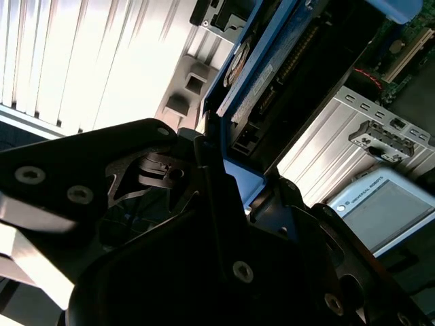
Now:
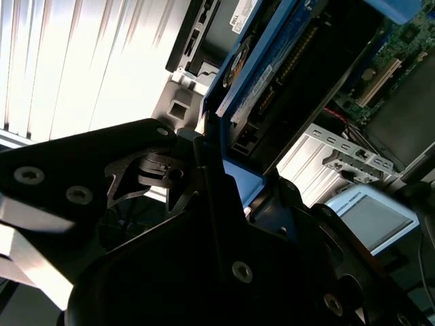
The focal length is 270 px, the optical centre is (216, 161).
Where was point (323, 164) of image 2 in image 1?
[350, 139]
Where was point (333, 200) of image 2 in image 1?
[351, 186]
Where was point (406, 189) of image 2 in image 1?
[430, 175]
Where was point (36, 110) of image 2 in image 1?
[45, 87]
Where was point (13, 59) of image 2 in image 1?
[21, 30]
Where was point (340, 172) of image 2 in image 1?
[368, 148]
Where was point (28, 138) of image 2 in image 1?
[36, 117]
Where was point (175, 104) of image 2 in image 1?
[192, 78]
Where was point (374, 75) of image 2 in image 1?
[403, 47]
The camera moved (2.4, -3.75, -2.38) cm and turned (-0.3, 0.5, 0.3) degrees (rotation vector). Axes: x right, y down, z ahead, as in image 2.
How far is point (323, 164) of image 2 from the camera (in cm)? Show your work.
Match in image 1: (350, 139)
Lens distortion: small
Corrected for the turn = (350, 139) rotated by (0.3, -0.5, -0.3) degrees = (347, 137)
Parallax in y = 137 - 164 = -27 px
Pixels from centre = 137 - 161 = -24 px
Depth = (focal length × move down - pixels from centre × move ahead) / parallax = (270 × (-3.75) - (-24) × (-2.38)) / (-27) = (-1012.5 - 57.12) / (-27) = -1069.62 / (-27) = 39.6 cm
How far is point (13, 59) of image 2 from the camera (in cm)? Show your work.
Match in image 1: (21, 30)
Lens distortion: small
Corrected for the turn = (21, 30) rotated by (0.3, -0.5, -0.3) degrees = (16, 28)
Parallax in y = 28 - 59 = -31 px
Pixels from centre = 28 - 161 = -133 px
Depth = (focal length × move down - pixels from centre × move ahead) / parallax = (270 × (-3.75) - (-133) × (-2.38)) / (-31) = (-1012.5 - 316.54) / (-31) = -1329.04 / (-31) = 42.9 cm
